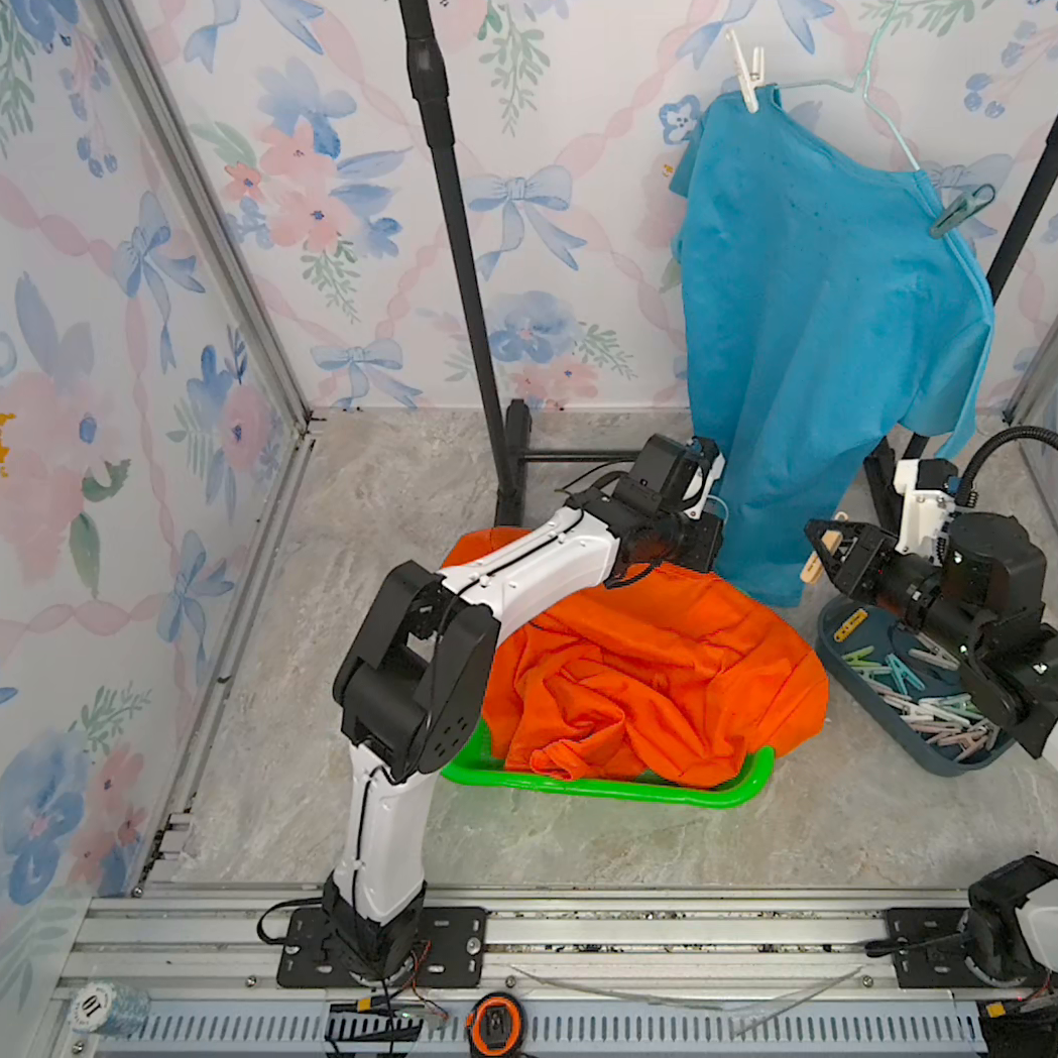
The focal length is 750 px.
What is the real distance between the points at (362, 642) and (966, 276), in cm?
55.4
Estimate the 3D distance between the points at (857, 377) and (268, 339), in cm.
85.7
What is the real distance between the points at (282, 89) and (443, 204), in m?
0.329
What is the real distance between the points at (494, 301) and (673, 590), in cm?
51.2
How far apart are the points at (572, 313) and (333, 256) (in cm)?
34.4
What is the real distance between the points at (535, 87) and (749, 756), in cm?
79.8
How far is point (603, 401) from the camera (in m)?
1.258
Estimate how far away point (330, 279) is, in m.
1.082
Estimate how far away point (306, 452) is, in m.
1.210
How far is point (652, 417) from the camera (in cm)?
124.5
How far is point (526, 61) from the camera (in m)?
0.865
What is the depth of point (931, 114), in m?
0.912
